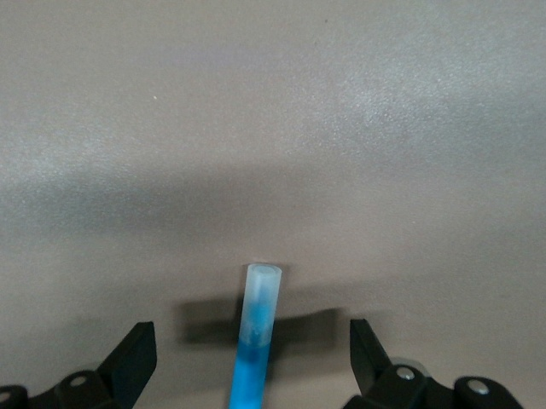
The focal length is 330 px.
Tell me how the hand must move, in its own frame, to be at the blue marker at pixel x=257, y=341. Use centimeters. Format: JSON Count left and down and forward as positive.
=> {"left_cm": -0.3, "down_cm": 0.0, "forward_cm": -1.4}
